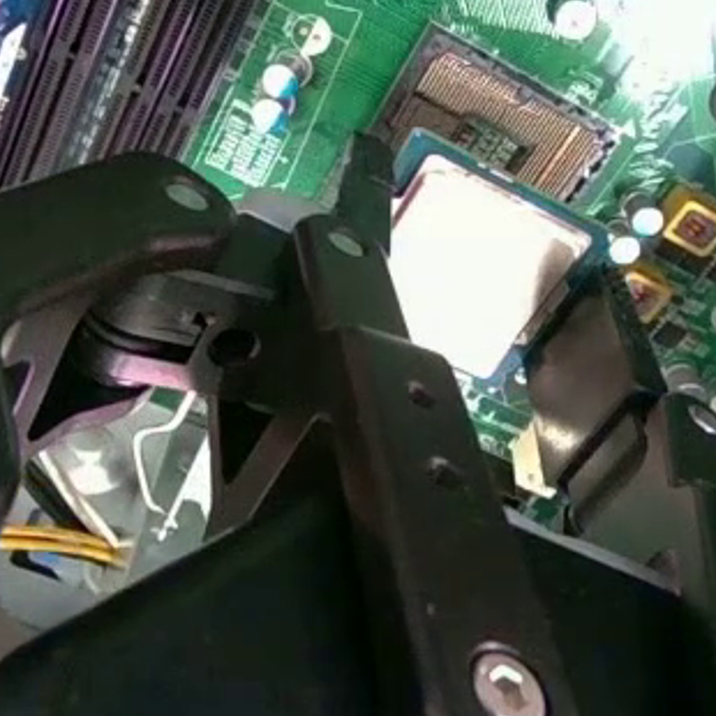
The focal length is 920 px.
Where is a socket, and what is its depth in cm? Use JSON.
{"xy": [502, 109], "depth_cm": 17.1}
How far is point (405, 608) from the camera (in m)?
0.066
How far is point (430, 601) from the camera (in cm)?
6.6
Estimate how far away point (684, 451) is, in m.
0.112
